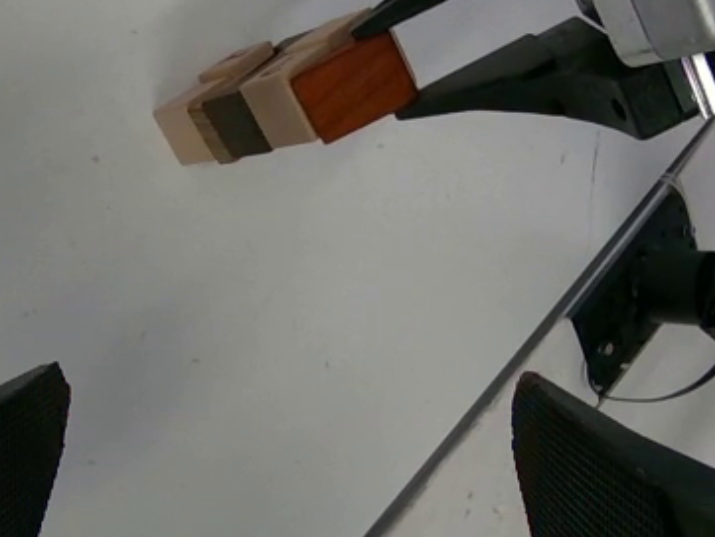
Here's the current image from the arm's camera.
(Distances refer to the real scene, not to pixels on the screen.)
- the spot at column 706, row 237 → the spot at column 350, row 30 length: 0.579 meters.
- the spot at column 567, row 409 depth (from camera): 0.121 meters.
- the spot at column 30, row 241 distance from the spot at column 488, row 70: 0.207 meters.
